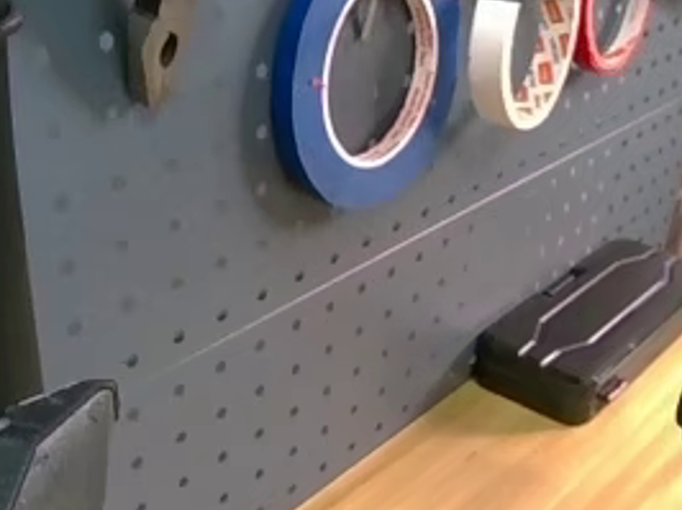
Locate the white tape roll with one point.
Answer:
(524, 29)

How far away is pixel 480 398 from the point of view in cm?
60.9

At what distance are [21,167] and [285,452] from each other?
0.219 meters

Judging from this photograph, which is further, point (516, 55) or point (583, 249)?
point (583, 249)

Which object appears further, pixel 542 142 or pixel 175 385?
pixel 542 142

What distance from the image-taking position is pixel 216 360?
422 millimetres

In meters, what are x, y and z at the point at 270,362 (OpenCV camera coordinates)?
(-0.033, 0.048, 0.453)

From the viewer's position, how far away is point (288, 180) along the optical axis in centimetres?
42.5

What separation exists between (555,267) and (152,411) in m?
0.359

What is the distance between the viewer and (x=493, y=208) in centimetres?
58.0

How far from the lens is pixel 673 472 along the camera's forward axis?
0.550m

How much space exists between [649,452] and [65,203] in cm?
37.6

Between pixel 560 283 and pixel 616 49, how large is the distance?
154 mm

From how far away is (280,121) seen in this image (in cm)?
40.0

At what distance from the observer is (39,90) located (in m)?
0.315

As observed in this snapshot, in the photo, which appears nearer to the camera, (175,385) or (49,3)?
(49,3)

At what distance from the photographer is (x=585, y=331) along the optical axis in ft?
2.057

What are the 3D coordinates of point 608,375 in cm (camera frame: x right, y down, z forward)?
(15.6, 7.1, 59.0)
